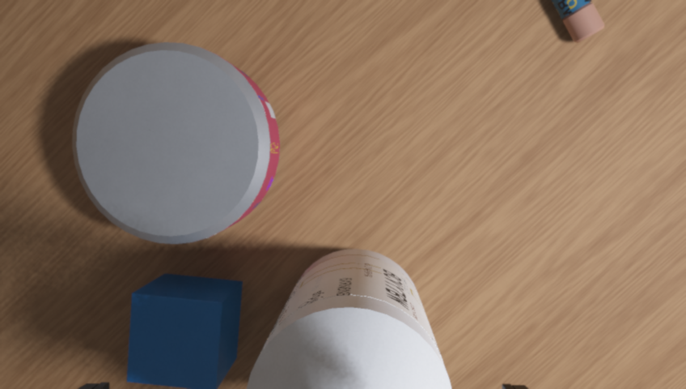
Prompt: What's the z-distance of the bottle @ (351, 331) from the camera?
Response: Roughly 0.157 meters.

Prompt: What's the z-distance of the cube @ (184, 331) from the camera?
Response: Roughly 0.229 meters.

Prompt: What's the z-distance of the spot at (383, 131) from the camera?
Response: Roughly 0.258 meters.

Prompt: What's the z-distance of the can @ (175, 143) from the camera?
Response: Roughly 0.227 meters.

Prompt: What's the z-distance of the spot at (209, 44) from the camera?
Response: Roughly 0.258 meters.

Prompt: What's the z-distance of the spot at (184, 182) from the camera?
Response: Roughly 0.228 meters.

